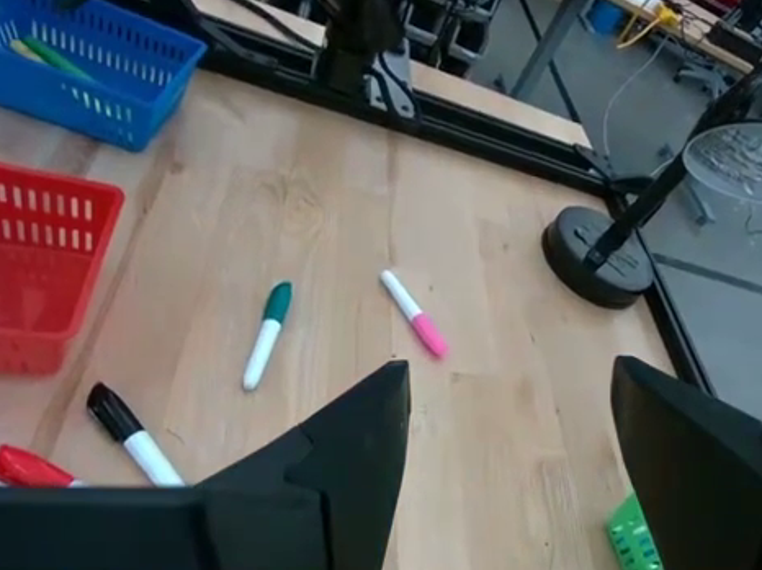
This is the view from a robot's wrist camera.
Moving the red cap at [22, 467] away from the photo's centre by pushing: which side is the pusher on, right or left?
Right.

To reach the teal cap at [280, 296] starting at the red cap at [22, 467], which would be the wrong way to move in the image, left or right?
Left.

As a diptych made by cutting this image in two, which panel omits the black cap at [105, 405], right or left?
Right.

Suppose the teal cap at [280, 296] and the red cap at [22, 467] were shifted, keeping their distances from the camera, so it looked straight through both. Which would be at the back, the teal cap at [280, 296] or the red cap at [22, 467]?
The teal cap.

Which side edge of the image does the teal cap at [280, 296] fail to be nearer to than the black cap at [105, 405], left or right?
Left.

